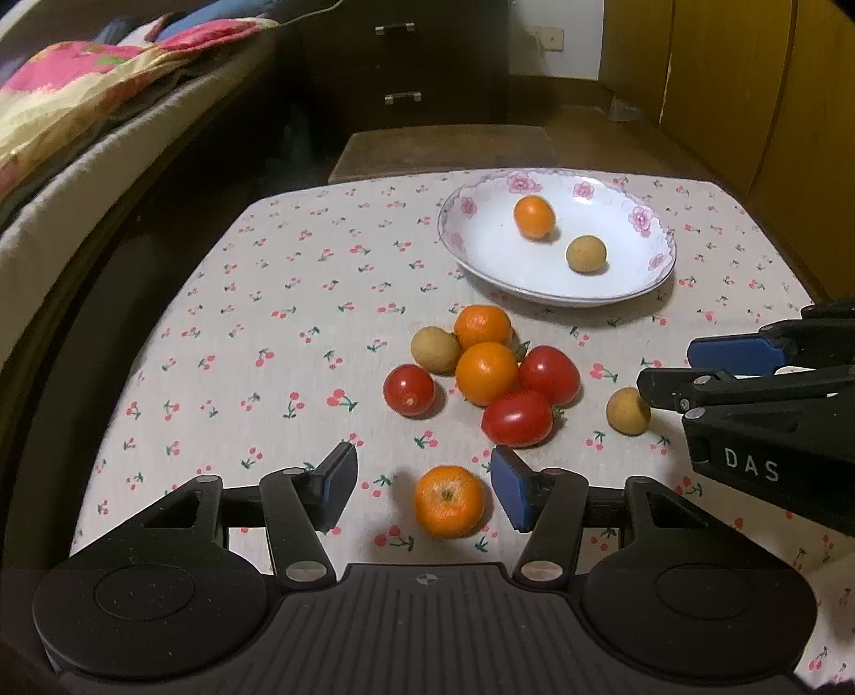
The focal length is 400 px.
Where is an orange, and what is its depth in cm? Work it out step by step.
Pixel: (449, 495)
Opposite edges: (413, 501), (484, 501)
Apparent size = 484 − 413 = 71 px
Real size ≈ 3.3 cm
Distance from the camera = focal length × real size ÷ apparent size = 400 × 3.3 ÷ 71 = 18.6 cm
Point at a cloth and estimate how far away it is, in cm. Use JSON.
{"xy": [268, 360], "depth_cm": 25.6}
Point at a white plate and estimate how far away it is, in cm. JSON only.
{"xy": [479, 232], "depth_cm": 31.4}
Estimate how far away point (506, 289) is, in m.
0.239
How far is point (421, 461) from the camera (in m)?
0.207
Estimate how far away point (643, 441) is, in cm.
20.0
